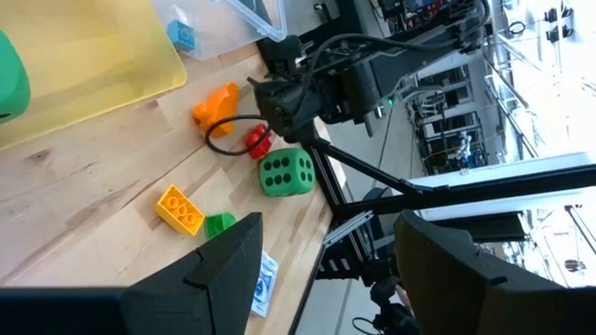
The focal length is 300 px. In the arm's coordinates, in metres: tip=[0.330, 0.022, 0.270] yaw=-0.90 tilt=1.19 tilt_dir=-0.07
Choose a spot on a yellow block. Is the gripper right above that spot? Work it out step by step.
Yellow block: at (177, 209)
Going straight down, the gripper lands at: (11, 265)
Gap right in the picture ≈ 0.132 m
Gap up in the picture ≈ 0.076 m
Picture right, in the arm's axes = (cos(yaw), sin(yaw)) = (cos(-0.90), sin(-0.90)) = (0.622, -0.783)
Picture up, in the arm's axes = (-sin(yaw), cos(yaw)) = (0.783, 0.622)
Move = gap right · picture right + gap up · picture up = 0.132 · (0.622, -0.783) + 0.076 · (0.783, 0.622) = (0.142, -0.056) m
Goal = tip + move = (0.330, 0.022) + (0.142, -0.056) = (0.472, -0.034) m
Distance to move = √(0.142² + (-0.056)²) = 0.153 m
Lined up (within 0.02 m)? 0.153 ≥ 0.02, so no
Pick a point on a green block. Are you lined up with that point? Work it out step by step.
Green block: at (218, 222)
Going straight down, the gripper lands at: (11, 265)
Gap right in the picture ≈ 0.199 m
Gap up in the picture ≈ 0.073 m
Picture right, in the arm's axes = (cos(yaw), sin(yaw)) = (cos(-0.90), sin(-0.90)) = (0.622, -0.783)
Picture up, in the arm's axes = (-sin(yaw), cos(yaw)) = (0.783, 0.622)
Move = gap right · picture right + gap up · picture up = 0.199 · (0.622, -0.783) + 0.073 · (0.783, 0.622) = (0.181, -0.110) m
Goal = tip + move = (0.330, 0.022) + (0.181, -0.110) = (0.511, -0.088) m
Distance to move = √(0.181² + (-0.110)²) = 0.212 m
Lined up (within 0.02 m)? 0.212 ≥ 0.02, so no
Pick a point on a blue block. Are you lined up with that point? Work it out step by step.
Blue block: at (181, 33)
Going straight down, the gripper lands at: (11, 265)
Gap right in the picture ≈ 0.085 m
Gap up in the picture ≈ 0.321 m
Picture right, in the arm's axes = (cos(yaw), sin(yaw)) = (cos(-0.90), sin(-0.90)) = (0.622, -0.783)
Picture up, in the arm's axes = (-sin(yaw), cos(yaw)) = (0.783, 0.622)
Move = gap right · picture right + gap up · picture up = 0.085 · (0.622, -0.783) + 0.321 · (0.783, 0.622) = (0.304, 0.133) m
Goal = tip + move = (0.330, 0.022) + (0.304, 0.133) = (0.634, 0.155) m
Distance to move = √(0.304² + 0.133²) = 0.332 m
Lined up (within 0.02 m)? 0.332 ≥ 0.02, so no
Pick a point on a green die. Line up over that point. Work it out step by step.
Green die: at (286, 170)
Going straight down, the gripper lands at: (11, 265)
Gap right in the picture ≈ 0.308 m
Gap up in the picture ≈ 0.184 m
Picture right, in the arm's axes = (cos(yaw), sin(yaw)) = (cos(-0.90), sin(-0.90)) = (0.622, -0.783)
Picture up, in the arm's axes = (-sin(yaw), cos(yaw)) = (0.783, 0.622)
Move = gap right · picture right + gap up · picture up = 0.308 · (0.622, -0.783) + 0.184 · (0.783, 0.622) = (0.336, -0.127) m
Goal = tip + move = (0.330, 0.022) + (0.336, -0.127) = (0.666, -0.105) m
Distance to move = √(0.336² + (-0.127)²) = 0.359 m
Lined up already (within 0.02 m)? 0.359 ≥ 0.02, so no
